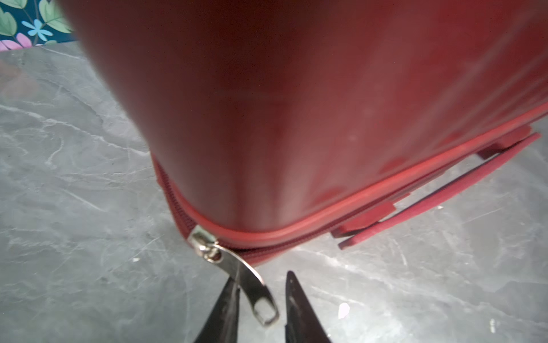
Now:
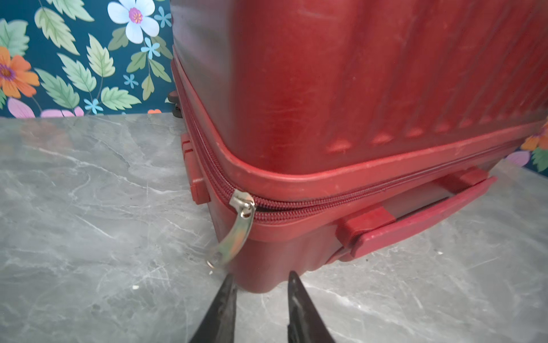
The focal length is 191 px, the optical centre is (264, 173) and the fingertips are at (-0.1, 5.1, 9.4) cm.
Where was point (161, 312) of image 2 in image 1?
[163, 281]
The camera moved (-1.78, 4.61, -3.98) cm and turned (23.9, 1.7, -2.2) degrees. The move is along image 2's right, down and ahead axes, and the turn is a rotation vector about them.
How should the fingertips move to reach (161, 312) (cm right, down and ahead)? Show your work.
Same point in image 1: (163, 281)
Lens distortion: small
Without the rotation = (163, 281) rotated by (-23.9, -1.7, 2.2) degrees = (99, 428)
Disparity in y = 428 − 312 = 116 px
Pixels from centre = 428 − 173 = 255 px
Depth = (focal length × move down − pixels from centre × move ahead) ÷ disparity = (191 × 4.61 − 255 × (-3.98)) ÷ 116 = (880.51 − (-1014.9)) ÷ 116 = 1895.41 ÷ 116 = 16.3 cm
Right of the camera ≈ -8.8 cm
Down from the camera ≈ 11.2 cm
Offset = (right, down, depth) − fingertips = (-8.8, 11.2, 16.3) − (-0.1, 5.1, 9.4) = (-8.7, 6.1, 6.9) cm
Between the fingers? no
